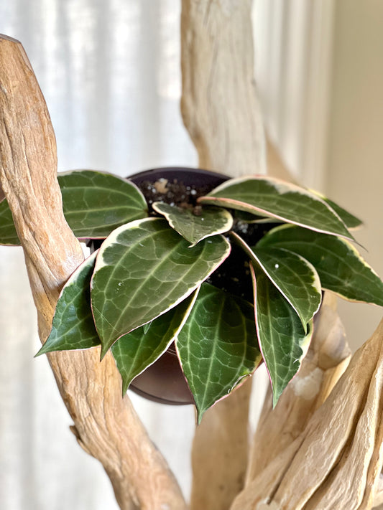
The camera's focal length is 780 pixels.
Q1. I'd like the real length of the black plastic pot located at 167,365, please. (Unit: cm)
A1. It comes to about 16.0cm.

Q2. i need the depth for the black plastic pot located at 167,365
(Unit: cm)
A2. About 50.6cm from the camera.

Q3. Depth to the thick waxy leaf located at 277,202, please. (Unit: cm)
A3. I'd say 53.1cm.

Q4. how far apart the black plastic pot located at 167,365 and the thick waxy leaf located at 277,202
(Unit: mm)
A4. roughly 133mm

